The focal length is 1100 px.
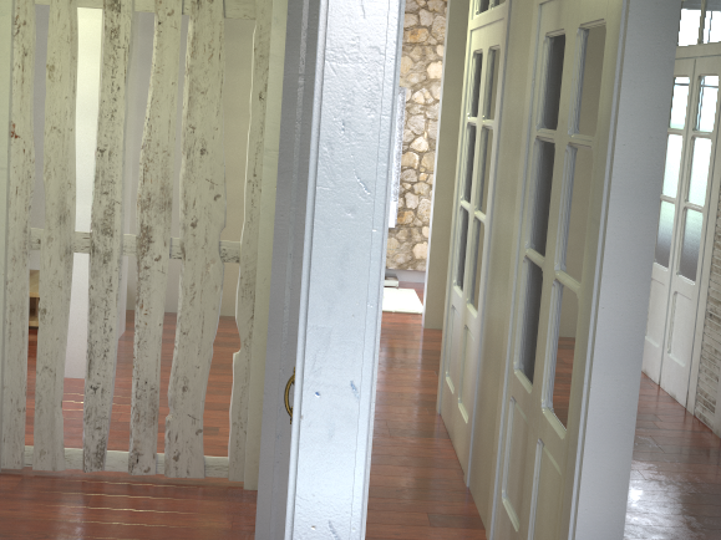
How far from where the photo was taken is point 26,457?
4.75 m

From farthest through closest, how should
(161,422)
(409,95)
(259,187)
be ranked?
(409,95), (161,422), (259,187)

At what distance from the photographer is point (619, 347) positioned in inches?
120

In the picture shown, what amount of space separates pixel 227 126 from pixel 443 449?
11.4 feet

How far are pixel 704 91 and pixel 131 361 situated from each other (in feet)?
12.6

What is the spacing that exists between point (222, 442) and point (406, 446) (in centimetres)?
91

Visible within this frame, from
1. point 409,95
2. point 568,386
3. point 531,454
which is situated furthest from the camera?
point 409,95

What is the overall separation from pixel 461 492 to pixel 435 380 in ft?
6.34

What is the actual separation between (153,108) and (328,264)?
2957 mm

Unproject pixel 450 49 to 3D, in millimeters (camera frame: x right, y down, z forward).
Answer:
(653, -1612, 8008)

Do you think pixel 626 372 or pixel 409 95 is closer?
pixel 626 372

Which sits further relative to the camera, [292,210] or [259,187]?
[259,187]

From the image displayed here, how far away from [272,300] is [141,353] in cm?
187

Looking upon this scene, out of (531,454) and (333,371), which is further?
(531,454)

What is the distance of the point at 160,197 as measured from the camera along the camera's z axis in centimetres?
458

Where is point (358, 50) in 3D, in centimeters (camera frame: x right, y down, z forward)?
(0, -34, 170)

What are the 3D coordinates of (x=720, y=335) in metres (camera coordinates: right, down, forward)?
(1.99, 0.36, 6.13)

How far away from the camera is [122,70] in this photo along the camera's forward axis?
177 inches

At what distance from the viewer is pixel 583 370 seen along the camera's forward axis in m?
3.10

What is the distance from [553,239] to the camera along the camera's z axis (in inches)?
142

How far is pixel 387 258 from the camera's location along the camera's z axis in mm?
10301

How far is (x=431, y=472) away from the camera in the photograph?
5147 millimetres

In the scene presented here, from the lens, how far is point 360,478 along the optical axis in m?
1.82
